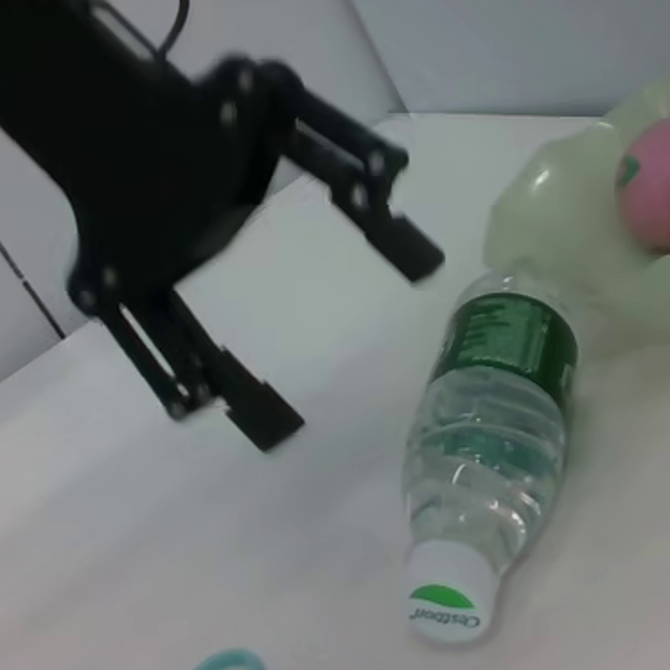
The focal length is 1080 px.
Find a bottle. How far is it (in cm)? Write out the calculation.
Pixel: (487, 433)
Endpoints: (412, 432), (560, 477)
Size in pixels = √((560 - 412)² + (477 - 432)²) = 155 px
Actual size ≈ 5.9 cm
Distance from the camera = focal length × actual size / size in pixels = 1080 × 5.9 / 155 = 41.1 cm
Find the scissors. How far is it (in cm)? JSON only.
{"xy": [229, 661], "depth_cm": 44.0}
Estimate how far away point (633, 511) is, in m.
0.41
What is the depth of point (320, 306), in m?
0.70
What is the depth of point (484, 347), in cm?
44.1
